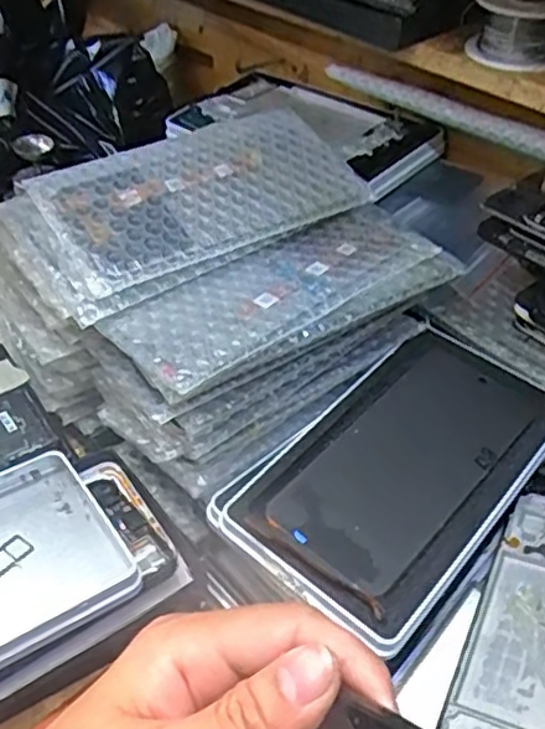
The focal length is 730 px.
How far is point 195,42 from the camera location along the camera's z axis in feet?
2.043

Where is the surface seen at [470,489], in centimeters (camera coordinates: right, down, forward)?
(9.8, 6.2, 36.6)

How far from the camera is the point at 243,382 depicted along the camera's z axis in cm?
36.4

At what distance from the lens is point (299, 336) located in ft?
1.190

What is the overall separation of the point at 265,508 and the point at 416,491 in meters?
0.077

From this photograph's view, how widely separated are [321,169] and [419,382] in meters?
0.132

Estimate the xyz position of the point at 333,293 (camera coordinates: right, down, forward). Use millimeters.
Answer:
(31, -35, 371)

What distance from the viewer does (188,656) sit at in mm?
223

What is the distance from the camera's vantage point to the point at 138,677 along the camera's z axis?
21.9 centimetres

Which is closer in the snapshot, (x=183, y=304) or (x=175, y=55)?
(x=183, y=304)

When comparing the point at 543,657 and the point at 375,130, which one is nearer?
the point at 543,657

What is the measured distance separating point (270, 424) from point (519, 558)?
0.463 ft

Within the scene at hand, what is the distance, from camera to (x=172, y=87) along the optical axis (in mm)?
621

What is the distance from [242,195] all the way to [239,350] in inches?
4.07

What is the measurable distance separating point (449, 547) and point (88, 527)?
7.17 inches

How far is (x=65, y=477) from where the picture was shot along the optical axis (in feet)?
1.324

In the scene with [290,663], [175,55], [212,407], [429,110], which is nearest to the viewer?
[290,663]

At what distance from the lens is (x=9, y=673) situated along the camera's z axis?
31.6cm

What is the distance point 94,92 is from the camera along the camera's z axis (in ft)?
1.810

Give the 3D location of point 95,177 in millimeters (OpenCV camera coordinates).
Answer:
(-95, -100, 398)

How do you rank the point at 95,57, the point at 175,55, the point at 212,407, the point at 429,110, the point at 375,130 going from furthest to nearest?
the point at 175,55
the point at 95,57
the point at 375,130
the point at 429,110
the point at 212,407

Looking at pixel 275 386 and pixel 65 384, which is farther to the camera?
pixel 65 384

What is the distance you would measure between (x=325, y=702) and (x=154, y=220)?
25.5 cm
